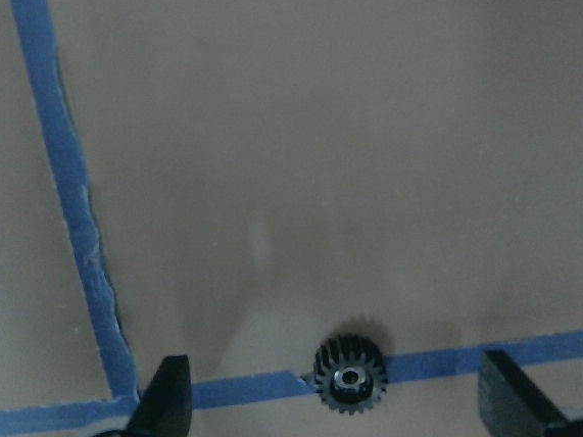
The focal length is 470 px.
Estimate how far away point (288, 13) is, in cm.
12.9
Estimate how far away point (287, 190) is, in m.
0.14
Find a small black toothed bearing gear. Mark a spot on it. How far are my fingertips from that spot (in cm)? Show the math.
Where the fingertips would meet: pixel (330, 363), depth ≈ 16.0 cm
Small black toothed bearing gear: pixel (350, 380), depth ≈ 14.6 cm
Forward = object depth - fingertip depth = 14.6 - 16.0 = -1.4 cm
Right of the fingertips ≈ 0.5 cm
Down from the fingertips ≈ 0.0 cm
Straight-line distance = sqrt(forward^2 + right^2 + down^2) = sqrt((-1.4)^2 + 0.5^2 + 0.0^2) = 1.5 cm
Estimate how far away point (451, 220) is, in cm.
14.1
